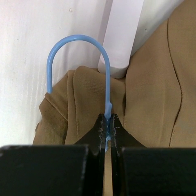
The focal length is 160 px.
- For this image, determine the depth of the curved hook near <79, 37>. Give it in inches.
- 5.5 in
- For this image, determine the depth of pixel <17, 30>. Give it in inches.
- 6.6 in
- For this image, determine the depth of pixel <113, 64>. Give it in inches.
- 6.0 in
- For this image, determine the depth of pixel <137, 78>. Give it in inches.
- 5.9 in
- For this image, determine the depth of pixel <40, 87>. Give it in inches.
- 7.0 in
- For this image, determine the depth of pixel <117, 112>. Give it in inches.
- 6.0 in
